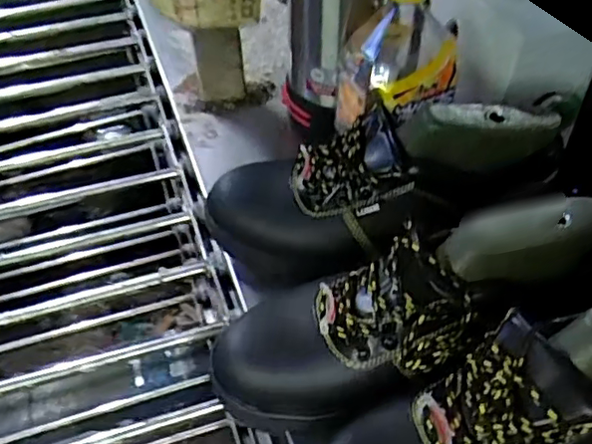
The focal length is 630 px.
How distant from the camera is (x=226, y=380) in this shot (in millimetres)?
420

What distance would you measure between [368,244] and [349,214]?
3.1cm

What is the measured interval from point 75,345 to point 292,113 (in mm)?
837

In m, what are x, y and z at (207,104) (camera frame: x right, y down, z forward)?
(-0.099, -0.132, 0.707)

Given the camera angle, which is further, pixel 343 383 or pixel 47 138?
pixel 47 138

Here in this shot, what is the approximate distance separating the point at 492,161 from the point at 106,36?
2.065 feet

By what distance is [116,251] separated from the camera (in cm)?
106.6

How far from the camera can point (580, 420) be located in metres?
0.335

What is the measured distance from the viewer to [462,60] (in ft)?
1.754

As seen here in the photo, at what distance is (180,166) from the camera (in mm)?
689

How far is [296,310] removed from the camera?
0.444 metres

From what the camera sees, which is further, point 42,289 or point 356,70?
point 42,289

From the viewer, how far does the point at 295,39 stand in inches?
28.61

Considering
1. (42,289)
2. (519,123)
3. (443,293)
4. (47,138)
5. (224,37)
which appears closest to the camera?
(443,293)

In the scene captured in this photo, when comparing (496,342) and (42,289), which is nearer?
(496,342)

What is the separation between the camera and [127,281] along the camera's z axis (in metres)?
1.085

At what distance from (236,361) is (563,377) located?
20.0 cm

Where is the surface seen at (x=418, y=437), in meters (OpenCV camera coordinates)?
(0.074, 0.130, 0.383)

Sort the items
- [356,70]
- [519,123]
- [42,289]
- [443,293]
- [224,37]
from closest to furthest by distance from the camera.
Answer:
[443,293], [519,123], [356,70], [224,37], [42,289]

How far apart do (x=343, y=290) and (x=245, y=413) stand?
0.105 m

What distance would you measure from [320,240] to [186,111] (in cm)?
27.4

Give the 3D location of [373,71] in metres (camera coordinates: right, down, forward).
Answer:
(0.064, -0.126, 0.527)

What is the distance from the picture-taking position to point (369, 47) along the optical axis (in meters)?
0.523
